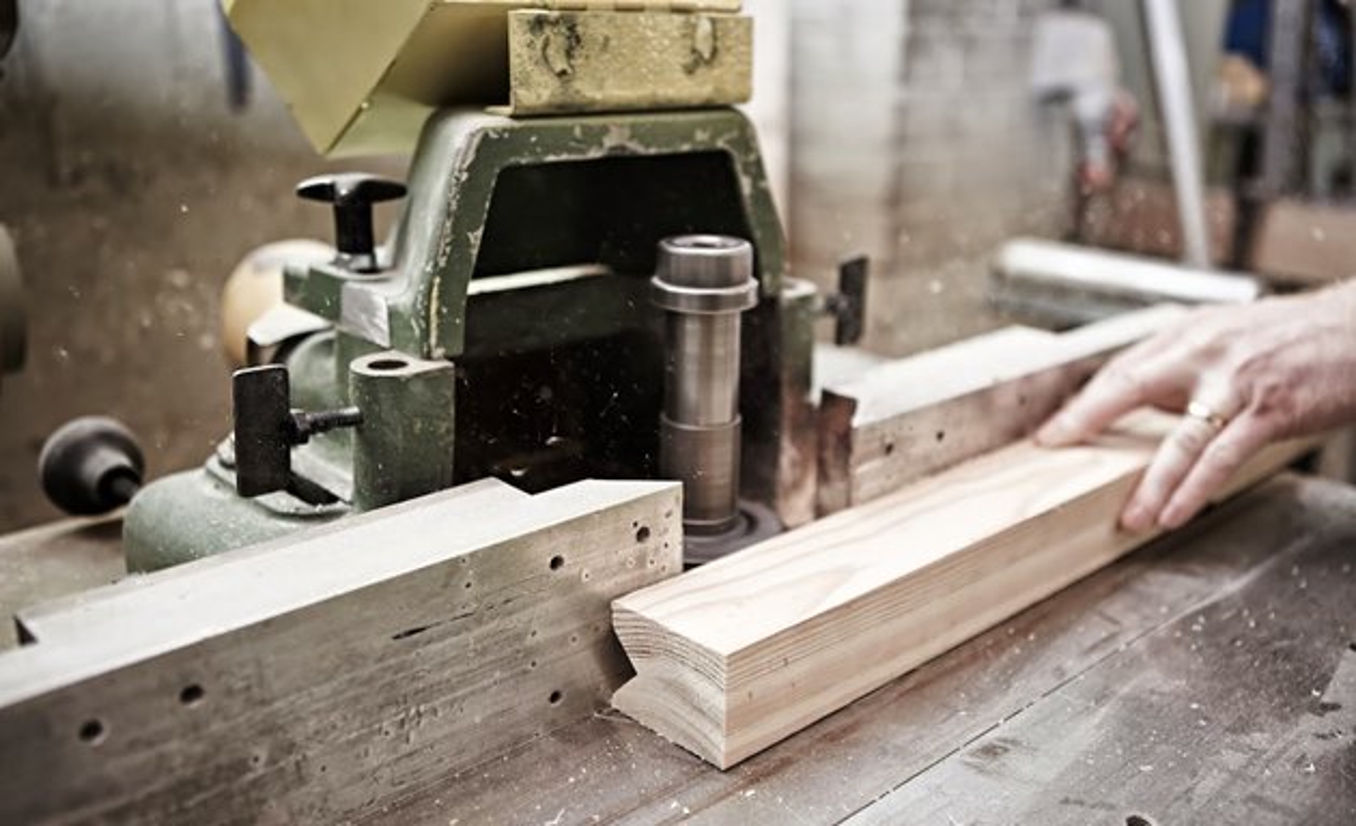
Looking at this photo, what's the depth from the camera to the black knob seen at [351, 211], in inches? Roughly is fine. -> Approx. 40 in.
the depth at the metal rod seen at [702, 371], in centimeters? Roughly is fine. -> Approx. 101 cm.
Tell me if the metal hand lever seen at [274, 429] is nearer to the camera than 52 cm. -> No.
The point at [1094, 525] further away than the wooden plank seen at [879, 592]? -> Yes.
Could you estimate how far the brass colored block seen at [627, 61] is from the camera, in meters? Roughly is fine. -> Approx. 0.99 m.
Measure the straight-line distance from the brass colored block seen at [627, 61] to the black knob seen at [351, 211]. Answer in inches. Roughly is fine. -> Approx. 7 in.
